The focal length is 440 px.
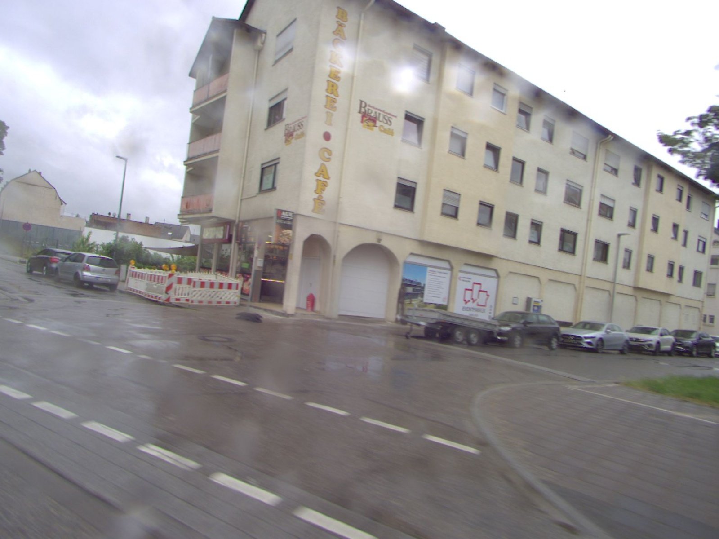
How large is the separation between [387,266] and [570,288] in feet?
47.7

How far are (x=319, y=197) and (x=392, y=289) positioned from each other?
5.23 m

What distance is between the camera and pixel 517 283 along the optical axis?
24564mm

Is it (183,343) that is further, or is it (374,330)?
(374,330)

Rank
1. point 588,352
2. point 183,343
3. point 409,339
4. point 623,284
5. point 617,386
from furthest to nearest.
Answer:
point 623,284, point 588,352, point 409,339, point 617,386, point 183,343

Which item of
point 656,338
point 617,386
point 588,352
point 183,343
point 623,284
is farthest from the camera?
point 623,284

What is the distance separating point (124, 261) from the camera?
26523 mm

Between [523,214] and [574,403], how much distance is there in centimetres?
1815

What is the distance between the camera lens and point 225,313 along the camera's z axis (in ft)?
50.8

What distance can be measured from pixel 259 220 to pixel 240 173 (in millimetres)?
3293

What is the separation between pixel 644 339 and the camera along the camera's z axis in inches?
961

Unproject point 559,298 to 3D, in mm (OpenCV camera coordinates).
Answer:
(11801, 1662, 27073)

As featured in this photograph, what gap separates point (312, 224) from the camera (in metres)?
16.7

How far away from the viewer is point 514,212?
78.6 ft

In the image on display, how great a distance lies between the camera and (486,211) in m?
24.0

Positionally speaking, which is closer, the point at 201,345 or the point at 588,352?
the point at 201,345

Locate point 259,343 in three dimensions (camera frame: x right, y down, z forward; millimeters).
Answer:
(-2070, 1457, 8965)

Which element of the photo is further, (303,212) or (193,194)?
(193,194)

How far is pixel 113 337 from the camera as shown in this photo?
7.38 metres

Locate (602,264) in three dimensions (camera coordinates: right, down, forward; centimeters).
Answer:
(1564, -30, 2964)

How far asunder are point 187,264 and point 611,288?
28.7 m

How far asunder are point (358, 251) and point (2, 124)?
19488 millimetres

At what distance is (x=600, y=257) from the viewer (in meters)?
31.5
